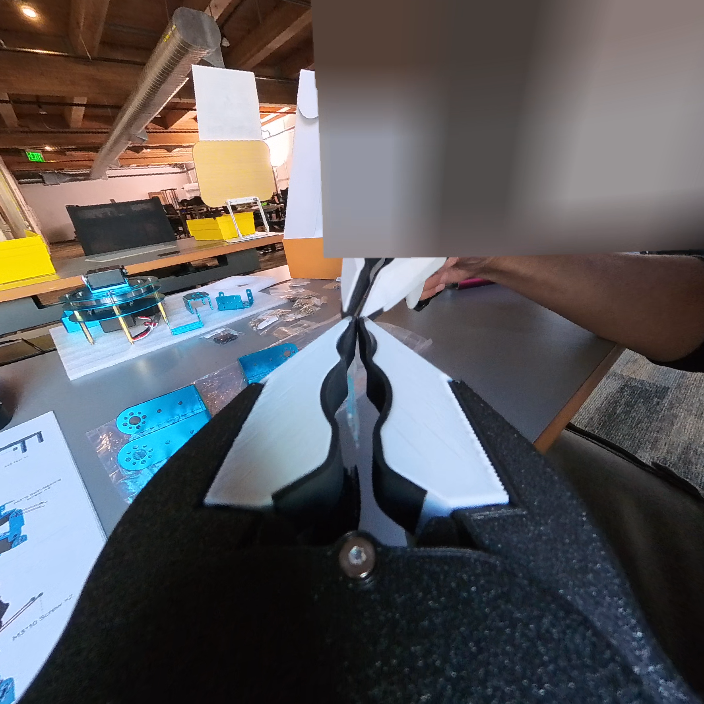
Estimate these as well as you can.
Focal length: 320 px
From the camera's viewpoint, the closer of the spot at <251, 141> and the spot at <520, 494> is the spot at <520, 494>.
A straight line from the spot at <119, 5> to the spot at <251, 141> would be 18.1 ft long.
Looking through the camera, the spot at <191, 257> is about 4.1 ft away.
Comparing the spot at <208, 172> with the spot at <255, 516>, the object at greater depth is the spot at <208, 172>.
